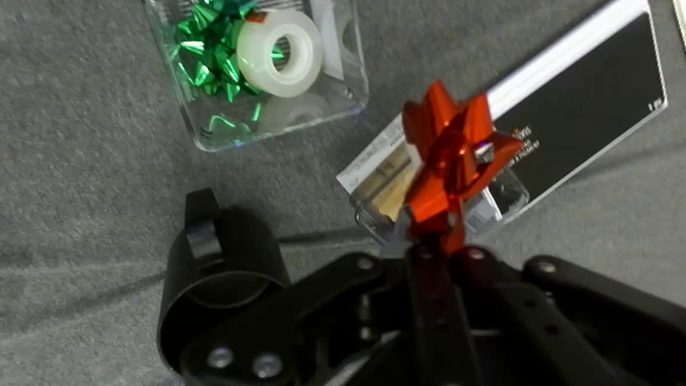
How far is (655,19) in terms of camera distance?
0.381m

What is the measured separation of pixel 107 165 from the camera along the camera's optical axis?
0.989ft

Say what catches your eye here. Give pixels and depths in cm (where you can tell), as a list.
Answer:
- black mug [227,257]: 25.3 cm
- tape roll [281,52]: 28.1 cm
- green ribbon [209,40]: 26.7 cm
- clear case [360,90]
- red ribbon [450,146]: 13.0 cm

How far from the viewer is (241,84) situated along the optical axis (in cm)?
28.3

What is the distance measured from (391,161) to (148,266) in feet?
0.676

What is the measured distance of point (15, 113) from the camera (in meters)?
0.274

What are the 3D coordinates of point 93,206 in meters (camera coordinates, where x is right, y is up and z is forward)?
(-0.178, -0.009, 0.310)

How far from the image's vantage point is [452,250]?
0.134 metres

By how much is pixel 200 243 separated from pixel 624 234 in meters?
0.479

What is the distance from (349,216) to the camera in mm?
375

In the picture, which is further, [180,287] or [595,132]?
[595,132]

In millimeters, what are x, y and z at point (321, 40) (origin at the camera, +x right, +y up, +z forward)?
(-14, 101, 283)

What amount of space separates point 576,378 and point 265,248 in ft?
0.774

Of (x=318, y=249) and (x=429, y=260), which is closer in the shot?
(x=429, y=260)

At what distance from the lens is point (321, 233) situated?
0.372 meters

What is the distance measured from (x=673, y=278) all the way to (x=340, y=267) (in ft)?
2.061

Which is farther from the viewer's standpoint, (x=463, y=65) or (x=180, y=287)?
(x=463, y=65)

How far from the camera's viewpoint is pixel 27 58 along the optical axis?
0.264 metres
